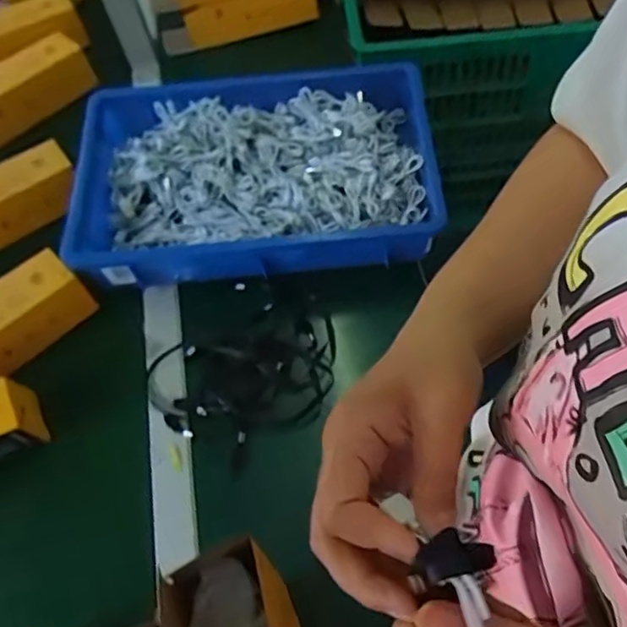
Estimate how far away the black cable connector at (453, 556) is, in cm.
23.9
